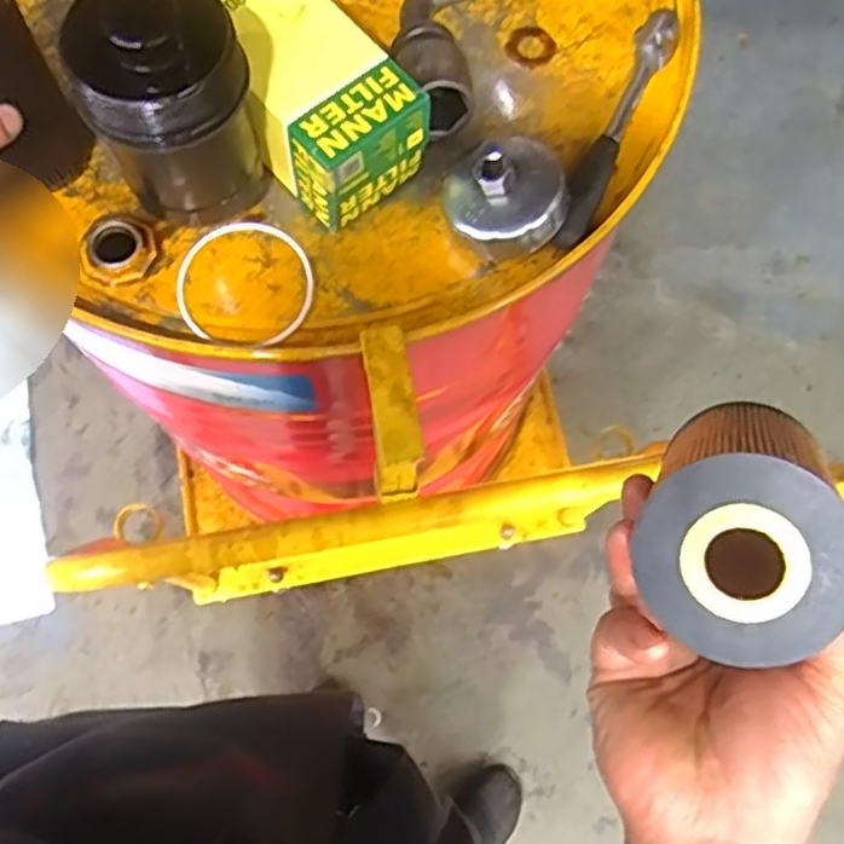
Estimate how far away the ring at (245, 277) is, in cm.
51.7
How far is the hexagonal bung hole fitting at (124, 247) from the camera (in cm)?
52.2
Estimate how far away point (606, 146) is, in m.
0.534
